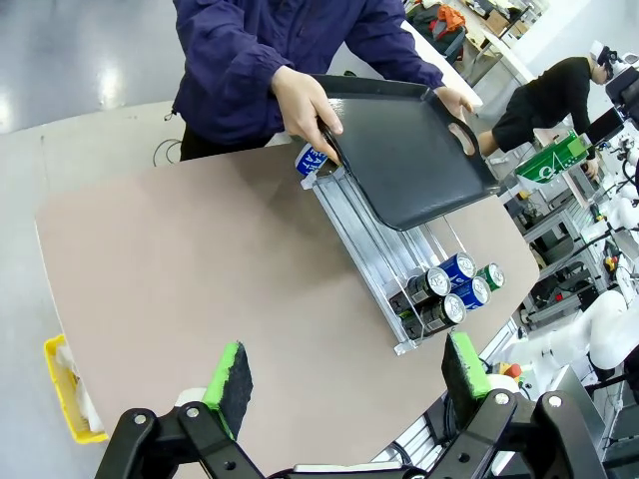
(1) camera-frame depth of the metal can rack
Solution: About 71.1 cm
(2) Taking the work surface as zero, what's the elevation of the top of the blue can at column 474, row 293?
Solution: About 14.8 cm
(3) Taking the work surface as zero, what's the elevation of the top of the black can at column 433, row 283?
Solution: About 12.9 cm
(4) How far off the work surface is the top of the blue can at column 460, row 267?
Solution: About 14.7 cm
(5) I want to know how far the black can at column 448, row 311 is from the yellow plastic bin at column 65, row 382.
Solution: About 114.0 cm
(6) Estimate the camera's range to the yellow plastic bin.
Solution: About 90.4 cm
